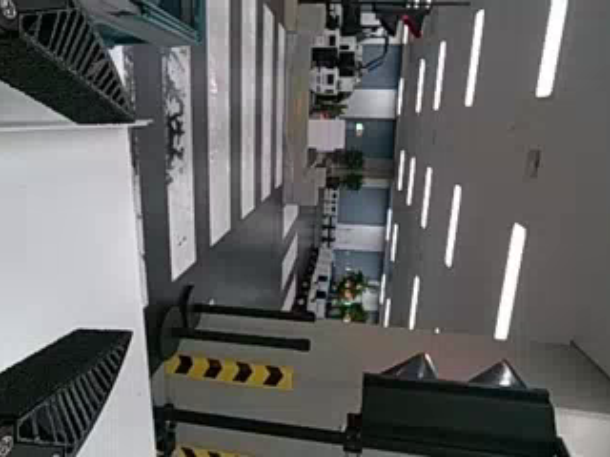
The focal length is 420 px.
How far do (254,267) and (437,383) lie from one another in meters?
3.405

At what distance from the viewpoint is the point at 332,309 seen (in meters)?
10.601

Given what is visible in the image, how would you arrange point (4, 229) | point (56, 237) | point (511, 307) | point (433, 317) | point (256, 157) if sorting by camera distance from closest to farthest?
point (4, 229)
point (56, 237)
point (511, 307)
point (256, 157)
point (433, 317)

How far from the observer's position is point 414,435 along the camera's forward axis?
1639 mm

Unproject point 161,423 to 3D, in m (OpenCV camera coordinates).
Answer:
(-0.859, 1.166, 2.402)

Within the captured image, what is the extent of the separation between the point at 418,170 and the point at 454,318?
4495 millimetres

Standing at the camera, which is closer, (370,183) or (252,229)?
(252,229)

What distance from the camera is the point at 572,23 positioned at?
10.923 feet

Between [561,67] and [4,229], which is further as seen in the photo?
[561,67]

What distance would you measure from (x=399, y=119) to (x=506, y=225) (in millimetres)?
9088

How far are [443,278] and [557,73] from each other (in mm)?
3862

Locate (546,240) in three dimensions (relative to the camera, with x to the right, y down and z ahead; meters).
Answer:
(1.970, 0.102, 3.507)

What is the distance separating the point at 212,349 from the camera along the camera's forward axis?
8.841ft

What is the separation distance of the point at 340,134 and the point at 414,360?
7.169 m

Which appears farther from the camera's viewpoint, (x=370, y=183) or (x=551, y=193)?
(x=370, y=183)

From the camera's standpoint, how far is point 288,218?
753.1 centimetres

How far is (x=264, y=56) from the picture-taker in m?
4.576

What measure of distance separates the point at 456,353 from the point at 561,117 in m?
2.090

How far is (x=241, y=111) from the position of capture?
3845 millimetres

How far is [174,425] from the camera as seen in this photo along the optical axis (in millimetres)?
2538

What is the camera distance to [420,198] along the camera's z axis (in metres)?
9.170

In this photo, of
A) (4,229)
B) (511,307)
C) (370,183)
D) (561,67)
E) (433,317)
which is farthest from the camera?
(370,183)

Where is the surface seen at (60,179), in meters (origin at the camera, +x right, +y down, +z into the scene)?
(-0.266, -0.053, 0.429)
